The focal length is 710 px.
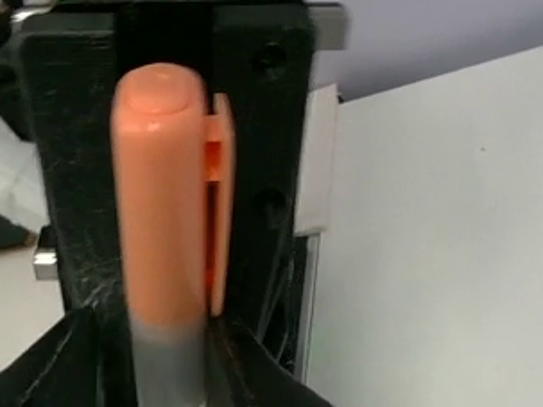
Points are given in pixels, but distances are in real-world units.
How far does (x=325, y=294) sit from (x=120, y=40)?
0.421 meters

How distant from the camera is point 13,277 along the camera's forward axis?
29.23 inches

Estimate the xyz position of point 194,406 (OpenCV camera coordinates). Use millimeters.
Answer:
(-15, 40, 139)

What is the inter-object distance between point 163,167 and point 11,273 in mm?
700

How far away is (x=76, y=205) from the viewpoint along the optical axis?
0.153m

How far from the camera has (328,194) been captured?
61.8 cm

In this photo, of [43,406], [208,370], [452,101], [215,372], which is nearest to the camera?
[43,406]

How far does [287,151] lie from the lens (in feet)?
0.521

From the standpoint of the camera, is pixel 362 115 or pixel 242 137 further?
pixel 362 115

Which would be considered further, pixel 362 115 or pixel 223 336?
pixel 362 115

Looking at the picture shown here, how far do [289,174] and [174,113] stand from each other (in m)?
0.060

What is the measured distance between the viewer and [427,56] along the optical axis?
26.74 inches

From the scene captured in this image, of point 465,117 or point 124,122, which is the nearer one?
point 124,122

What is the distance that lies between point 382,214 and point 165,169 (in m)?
0.484

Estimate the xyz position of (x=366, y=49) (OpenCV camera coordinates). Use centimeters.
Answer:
(8.6, -14.3, 68.2)

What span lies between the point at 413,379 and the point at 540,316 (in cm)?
8.8

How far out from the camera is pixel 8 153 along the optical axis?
45.2cm

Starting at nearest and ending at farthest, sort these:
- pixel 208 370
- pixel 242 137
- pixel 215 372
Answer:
pixel 215 372 < pixel 208 370 < pixel 242 137

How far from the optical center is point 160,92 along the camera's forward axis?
10.6cm

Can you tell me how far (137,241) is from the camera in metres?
0.114

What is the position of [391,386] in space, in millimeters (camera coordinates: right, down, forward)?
(78, 121, 480)

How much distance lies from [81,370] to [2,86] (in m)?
0.224

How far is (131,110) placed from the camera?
0.104m
